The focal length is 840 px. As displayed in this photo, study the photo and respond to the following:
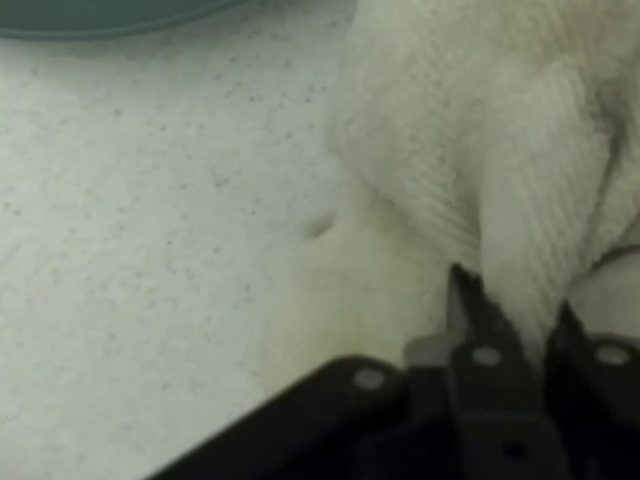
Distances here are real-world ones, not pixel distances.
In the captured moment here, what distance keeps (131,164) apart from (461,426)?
8.65 inches

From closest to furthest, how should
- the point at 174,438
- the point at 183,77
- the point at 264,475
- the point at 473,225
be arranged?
1. the point at 264,475
2. the point at 473,225
3. the point at 183,77
4. the point at 174,438

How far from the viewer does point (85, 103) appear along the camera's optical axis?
0.29m

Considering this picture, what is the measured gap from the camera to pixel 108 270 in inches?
12.97

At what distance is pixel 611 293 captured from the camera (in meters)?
0.16

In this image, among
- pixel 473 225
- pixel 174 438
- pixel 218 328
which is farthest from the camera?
pixel 174 438

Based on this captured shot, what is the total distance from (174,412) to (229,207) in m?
0.12

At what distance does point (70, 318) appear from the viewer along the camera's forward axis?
1.136ft

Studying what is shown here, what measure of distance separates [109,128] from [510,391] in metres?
0.21

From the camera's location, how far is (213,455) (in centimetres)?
10.5

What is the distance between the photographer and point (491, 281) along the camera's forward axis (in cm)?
15.1

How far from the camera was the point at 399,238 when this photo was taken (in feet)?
0.58

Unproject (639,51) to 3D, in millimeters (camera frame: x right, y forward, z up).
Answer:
(58, 150, 34)

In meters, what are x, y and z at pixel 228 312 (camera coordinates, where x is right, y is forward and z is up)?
(-0.037, 0.339, -0.029)

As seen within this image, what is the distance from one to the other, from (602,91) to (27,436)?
0.32m

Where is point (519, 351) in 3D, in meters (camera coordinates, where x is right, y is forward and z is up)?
(0.031, 0.131, -0.017)

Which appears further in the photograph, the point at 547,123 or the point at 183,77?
the point at 183,77

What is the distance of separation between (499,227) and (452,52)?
0.04 metres

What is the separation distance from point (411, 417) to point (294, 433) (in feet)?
0.07

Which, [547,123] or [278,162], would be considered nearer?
[547,123]

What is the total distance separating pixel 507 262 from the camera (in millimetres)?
144

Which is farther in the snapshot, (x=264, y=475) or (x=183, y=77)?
(x=183, y=77)

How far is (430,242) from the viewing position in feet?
0.55
